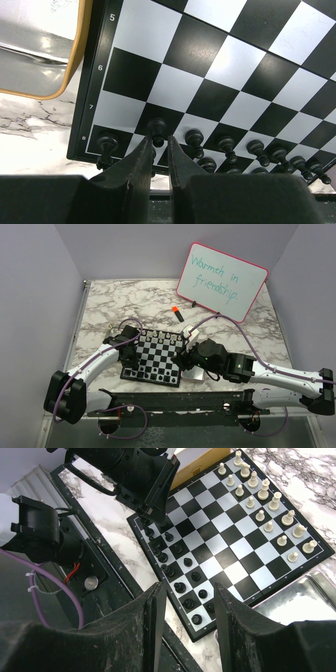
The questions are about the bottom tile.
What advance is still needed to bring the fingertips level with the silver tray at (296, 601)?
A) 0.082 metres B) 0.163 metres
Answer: A) 0.082 metres
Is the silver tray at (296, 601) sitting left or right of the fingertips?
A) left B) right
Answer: B) right
